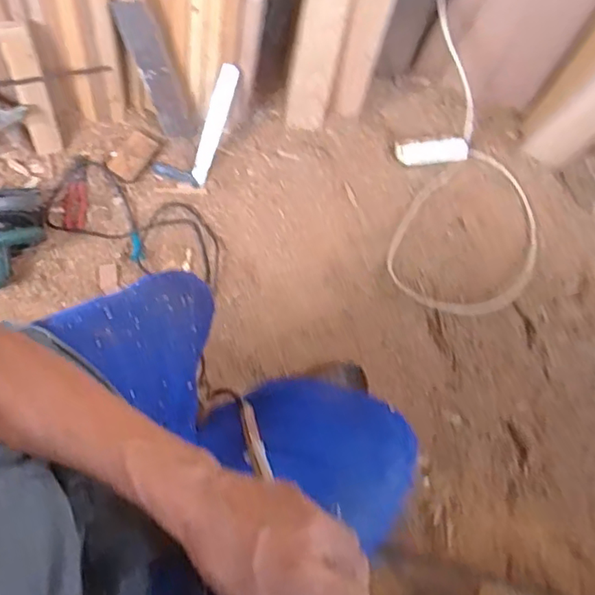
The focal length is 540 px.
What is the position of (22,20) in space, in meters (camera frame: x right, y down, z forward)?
(-0.560, -0.564, 0.995)

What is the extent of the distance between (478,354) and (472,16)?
2.555 ft

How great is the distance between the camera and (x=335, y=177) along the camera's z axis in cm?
129.5

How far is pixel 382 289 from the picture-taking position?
1.278 metres

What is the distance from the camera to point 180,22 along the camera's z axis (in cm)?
106.3

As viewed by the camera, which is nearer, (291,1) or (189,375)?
(189,375)

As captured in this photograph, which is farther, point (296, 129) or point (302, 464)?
point (296, 129)

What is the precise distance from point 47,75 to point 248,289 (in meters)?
0.655

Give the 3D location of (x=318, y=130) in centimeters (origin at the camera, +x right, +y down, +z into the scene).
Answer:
(4.6, -40.4, 129.1)

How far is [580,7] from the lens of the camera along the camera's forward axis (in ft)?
3.911

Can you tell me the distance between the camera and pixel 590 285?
1347mm

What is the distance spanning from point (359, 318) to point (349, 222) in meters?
0.223

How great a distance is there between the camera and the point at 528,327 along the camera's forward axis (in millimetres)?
1287

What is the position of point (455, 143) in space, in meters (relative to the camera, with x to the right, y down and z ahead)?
(0.366, -0.368, 1.310)

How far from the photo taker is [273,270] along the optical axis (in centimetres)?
128.2

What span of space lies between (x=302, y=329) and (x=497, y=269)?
46.0 cm

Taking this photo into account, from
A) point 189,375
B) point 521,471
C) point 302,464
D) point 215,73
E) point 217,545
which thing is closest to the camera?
point 217,545

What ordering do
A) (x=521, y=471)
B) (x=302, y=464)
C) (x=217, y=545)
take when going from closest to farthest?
(x=217, y=545) < (x=302, y=464) < (x=521, y=471)

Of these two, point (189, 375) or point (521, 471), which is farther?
point (521, 471)

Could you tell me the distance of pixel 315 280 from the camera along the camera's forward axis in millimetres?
1281

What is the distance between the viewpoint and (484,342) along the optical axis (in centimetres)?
126.5

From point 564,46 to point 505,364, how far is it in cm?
71.8

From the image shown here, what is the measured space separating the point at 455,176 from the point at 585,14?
424 mm
